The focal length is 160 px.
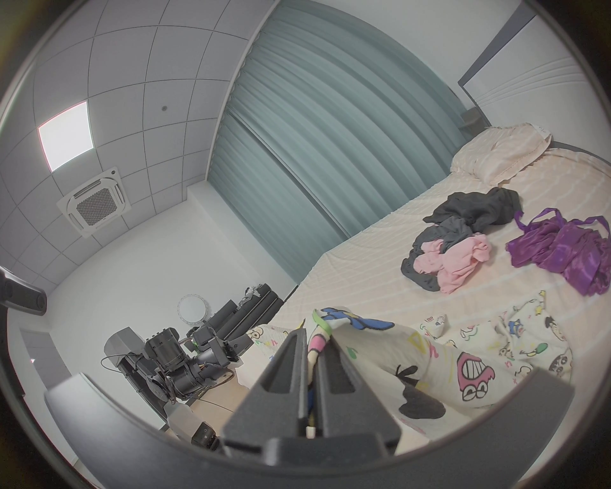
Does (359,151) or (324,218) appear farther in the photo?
(324,218)

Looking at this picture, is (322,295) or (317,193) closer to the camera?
(322,295)

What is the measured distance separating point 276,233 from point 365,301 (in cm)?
220.8

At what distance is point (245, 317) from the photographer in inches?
94.84

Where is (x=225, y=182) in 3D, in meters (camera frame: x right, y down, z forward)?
(-1.449, -1.141, 2.723)

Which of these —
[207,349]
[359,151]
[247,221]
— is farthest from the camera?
[247,221]

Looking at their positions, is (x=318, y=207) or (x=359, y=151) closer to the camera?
(x=359, y=151)

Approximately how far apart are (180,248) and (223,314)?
148.0 cm

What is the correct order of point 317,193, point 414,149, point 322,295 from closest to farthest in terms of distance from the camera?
point 322,295
point 414,149
point 317,193

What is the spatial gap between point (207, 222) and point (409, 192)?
3249 millimetres

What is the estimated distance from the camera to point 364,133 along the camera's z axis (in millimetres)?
1295

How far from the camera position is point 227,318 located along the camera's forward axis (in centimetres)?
228.8

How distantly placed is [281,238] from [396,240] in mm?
2037

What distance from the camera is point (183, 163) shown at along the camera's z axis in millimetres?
2179

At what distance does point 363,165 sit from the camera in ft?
4.79

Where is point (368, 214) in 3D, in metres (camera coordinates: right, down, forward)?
(0.689, -0.330, 1.704)

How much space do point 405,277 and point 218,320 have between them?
8.392ft

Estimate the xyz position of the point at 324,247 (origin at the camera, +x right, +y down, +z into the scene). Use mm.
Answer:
(270, 32, 2252)

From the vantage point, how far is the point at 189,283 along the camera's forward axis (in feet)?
8.07

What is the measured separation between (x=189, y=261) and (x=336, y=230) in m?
2.59

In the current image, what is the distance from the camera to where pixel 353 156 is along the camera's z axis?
146.6 centimetres

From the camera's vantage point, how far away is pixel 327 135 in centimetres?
147.5

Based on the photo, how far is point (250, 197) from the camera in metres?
2.55
